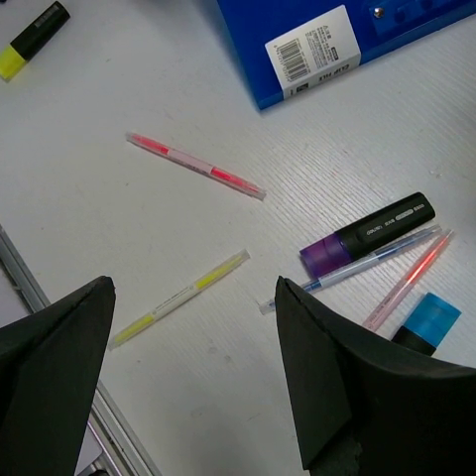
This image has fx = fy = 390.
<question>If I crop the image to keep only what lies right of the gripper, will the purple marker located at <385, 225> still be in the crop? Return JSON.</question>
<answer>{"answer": "yes"}</answer>
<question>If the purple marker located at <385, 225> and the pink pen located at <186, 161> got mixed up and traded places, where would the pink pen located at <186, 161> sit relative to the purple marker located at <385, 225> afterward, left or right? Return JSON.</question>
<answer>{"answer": "right"}</answer>
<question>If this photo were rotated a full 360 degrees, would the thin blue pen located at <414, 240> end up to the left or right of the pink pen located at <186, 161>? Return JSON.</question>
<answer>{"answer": "right"}</answer>
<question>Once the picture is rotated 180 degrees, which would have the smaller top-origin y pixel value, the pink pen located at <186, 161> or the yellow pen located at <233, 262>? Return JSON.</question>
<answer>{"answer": "the yellow pen"}</answer>
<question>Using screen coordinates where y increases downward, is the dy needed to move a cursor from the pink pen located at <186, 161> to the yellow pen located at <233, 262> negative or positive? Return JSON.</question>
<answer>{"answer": "positive"}</answer>
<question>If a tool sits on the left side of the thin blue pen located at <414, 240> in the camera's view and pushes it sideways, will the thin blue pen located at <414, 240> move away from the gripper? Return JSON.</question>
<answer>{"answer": "yes"}</answer>
